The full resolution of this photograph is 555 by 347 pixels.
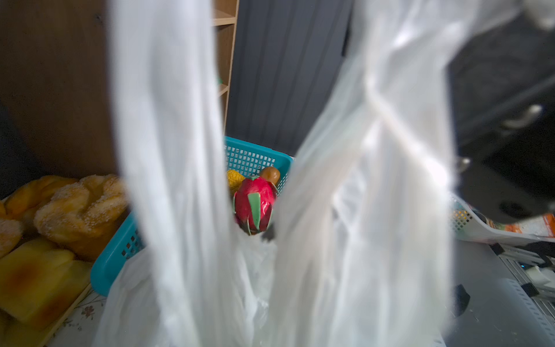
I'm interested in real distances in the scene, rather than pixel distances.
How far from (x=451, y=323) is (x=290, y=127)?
2.083 ft

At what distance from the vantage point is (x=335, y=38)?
535 mm

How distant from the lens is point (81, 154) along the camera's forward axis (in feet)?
1.146

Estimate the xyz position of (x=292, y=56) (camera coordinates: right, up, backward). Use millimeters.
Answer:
(42, 318, -569)

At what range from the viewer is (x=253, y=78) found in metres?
0.614

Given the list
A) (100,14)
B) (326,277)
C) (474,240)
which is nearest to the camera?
(326,277)

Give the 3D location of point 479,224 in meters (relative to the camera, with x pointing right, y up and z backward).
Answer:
(0.597, -0.140, -0.575)

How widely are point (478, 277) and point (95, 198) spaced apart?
928 millimetres

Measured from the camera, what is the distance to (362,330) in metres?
0.065

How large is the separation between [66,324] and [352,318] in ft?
1.329

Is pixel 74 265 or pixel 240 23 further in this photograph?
pixel 240 23

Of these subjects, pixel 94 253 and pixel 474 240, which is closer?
pixel 94 253

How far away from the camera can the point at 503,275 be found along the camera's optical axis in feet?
1.902

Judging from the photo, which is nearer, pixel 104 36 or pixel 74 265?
pixel 104 36

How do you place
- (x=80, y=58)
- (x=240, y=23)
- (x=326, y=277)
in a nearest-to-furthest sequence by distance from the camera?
1. (x=326, y=277)
2. (x=80, y=58)
3. (x=240, y=23)

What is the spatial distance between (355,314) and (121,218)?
37.3 cm

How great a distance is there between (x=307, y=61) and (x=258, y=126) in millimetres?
254

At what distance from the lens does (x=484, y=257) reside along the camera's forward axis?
0.611 m

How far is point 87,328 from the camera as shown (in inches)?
10.70

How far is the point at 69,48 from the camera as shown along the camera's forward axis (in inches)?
9.45

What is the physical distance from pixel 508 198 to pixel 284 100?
0.626 m

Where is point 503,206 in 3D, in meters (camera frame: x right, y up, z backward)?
(0.085, -0.012, -0.073)

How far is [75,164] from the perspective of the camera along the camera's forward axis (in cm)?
36.8
